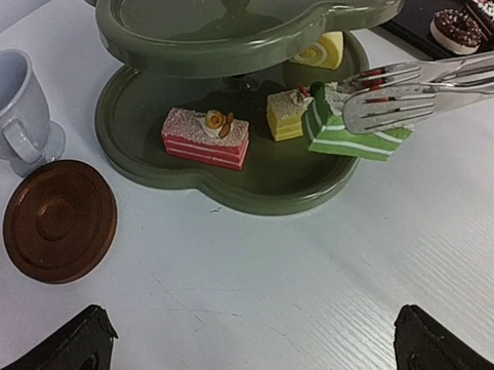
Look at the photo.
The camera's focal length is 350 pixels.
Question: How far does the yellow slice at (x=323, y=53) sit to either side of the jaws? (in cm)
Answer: right: 6.7 cm

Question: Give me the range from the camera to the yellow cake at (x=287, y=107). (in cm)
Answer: about 28.2 cm

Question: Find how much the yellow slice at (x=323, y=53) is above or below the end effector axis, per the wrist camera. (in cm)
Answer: up: 3.0 cm

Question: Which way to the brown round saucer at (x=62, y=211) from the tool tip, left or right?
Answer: left

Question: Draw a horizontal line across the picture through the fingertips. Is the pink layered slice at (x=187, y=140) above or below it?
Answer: above

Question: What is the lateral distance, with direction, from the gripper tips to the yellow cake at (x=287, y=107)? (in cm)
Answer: right: 2.5 cm

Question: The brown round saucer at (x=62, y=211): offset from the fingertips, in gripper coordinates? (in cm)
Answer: left: 16.3 cm; down: 7.1 cm; forward: 15.0 cm

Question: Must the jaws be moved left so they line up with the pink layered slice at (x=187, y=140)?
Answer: yes

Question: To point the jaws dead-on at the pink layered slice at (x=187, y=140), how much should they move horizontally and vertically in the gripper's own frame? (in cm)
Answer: left: 5.4 cm; down: 2.1 cm

